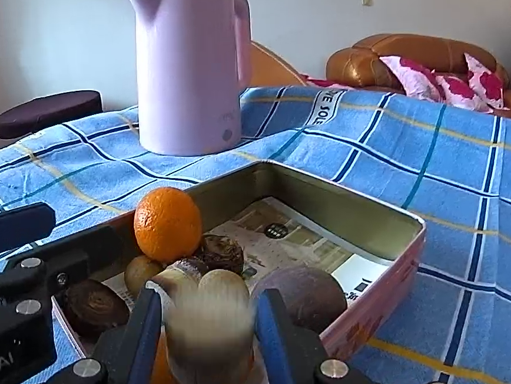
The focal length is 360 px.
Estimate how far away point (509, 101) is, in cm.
218.5
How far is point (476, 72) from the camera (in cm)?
218.0
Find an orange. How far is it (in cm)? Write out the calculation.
Pixel: (167, 217)
Endpoints: (153, 190), (180, 257)
Apparent size = √((180 − 153)² + (257 − 190)²) = 72 px
Real size ≈ 4.4 cm
Depth = focal length × real size / apparent size = 360 × 4.4 / 72 = 22.0 cm
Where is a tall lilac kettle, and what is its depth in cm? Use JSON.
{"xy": [193, 26], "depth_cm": 37.4}
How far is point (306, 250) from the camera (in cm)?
25.6
